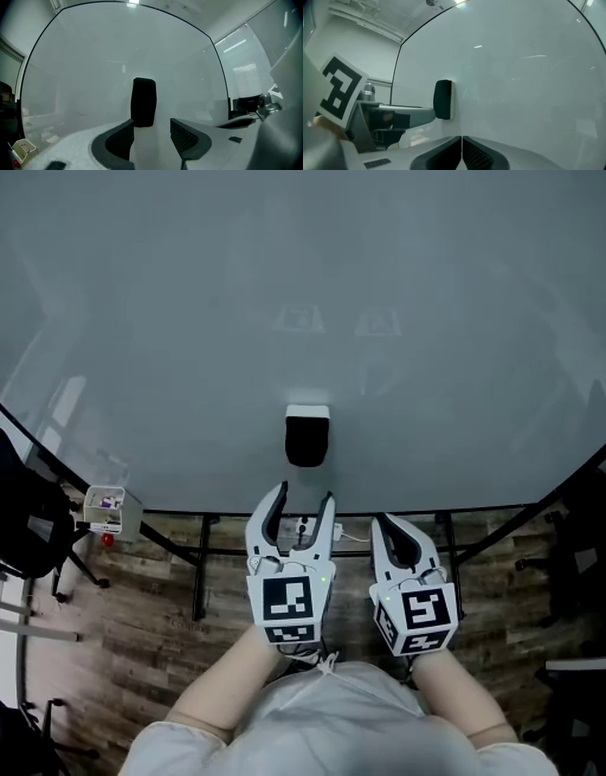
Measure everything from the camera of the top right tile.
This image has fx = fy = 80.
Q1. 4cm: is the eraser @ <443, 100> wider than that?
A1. yes

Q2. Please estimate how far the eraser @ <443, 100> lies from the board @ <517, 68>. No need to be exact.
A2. about 20cm

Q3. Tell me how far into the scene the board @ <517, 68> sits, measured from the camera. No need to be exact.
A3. about 16cm

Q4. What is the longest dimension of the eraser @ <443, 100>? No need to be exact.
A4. about 11cm

